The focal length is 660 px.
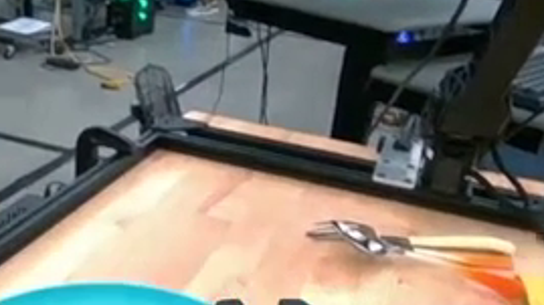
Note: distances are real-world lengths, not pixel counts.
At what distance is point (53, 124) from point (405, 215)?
2703mm

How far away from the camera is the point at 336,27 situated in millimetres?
1200

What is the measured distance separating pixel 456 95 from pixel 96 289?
1.451 feet

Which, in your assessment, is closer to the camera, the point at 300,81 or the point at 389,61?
the point at 389,61

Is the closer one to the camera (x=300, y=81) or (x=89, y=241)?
(x=89, y=241)

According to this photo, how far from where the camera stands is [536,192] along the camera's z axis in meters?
0.829

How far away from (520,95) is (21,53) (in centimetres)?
391.0

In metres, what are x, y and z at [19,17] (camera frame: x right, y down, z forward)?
(-1.788, -0.956, 4.525)

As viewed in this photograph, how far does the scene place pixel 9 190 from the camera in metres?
2.467

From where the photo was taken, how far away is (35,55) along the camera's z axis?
426.1cm

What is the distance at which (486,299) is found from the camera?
0.611 m

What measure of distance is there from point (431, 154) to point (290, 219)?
206mm

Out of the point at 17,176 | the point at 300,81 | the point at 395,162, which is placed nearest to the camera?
the point at 395,162

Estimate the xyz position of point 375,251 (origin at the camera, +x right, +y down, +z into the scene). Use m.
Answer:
(0.096, 0.095, 0.634)

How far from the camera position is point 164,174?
77.1 centimetres

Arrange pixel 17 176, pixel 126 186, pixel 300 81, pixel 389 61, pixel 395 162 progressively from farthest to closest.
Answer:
pixel 300 81 → pixel 17 176 → pixel 389 61 → pixel 395 162 → pixel 126 186

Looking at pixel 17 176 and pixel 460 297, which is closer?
pixel 460 297

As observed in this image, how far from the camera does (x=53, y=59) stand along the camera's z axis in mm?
4134

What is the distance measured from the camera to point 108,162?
0.742 m

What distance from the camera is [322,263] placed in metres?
0.627

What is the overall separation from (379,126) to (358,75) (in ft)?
0.483

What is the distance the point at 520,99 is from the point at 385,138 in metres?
0.215

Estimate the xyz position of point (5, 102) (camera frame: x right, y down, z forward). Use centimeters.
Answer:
(-141.1, -26.9, 334.6)
